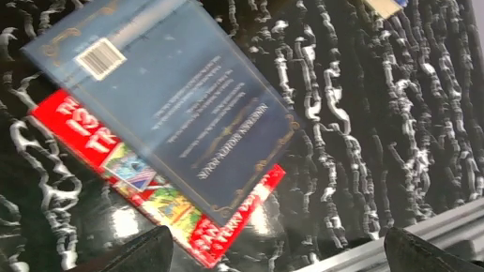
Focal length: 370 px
### From the camera's perspective, is 'to the right of the dark blue book at (140, 55)' a wrong description of where the red book at (67, 119) is?
yes

### Which of the dark blue book at (140, 55) or the red book at (67, 119) survives longer if the picture is cropped downward from its top?
the red book

### Seen from the camera, would moving leftward make the gripper's sideways miss of the dark blue book at (140, 55) worse?
no

### Which direction, right or left, in the camera's frame, would you tell someone to slide the red book at (67, 119) so it sits level with the gripper side to side?
right

